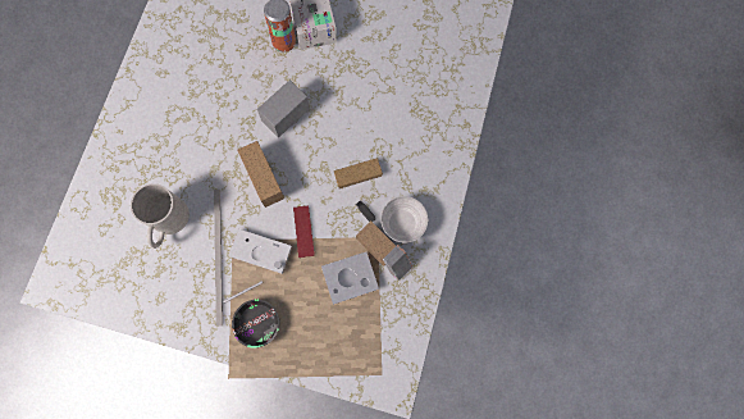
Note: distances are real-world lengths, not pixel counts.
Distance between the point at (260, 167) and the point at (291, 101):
149 mm
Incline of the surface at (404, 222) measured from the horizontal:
0 degrees
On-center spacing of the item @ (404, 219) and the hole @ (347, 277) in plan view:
161 mm
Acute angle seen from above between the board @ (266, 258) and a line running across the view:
18 degrees
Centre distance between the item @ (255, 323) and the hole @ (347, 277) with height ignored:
197 mm
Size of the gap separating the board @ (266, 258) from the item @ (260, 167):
60 mm
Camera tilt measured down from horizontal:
78 degrees
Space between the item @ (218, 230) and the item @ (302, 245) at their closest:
149 mm
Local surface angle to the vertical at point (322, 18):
90 degrees
